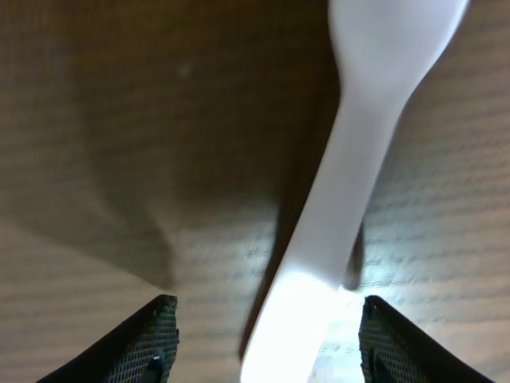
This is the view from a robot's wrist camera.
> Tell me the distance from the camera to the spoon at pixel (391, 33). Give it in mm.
68
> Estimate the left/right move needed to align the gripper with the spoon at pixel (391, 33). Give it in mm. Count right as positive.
27
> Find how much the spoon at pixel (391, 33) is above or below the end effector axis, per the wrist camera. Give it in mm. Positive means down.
-71
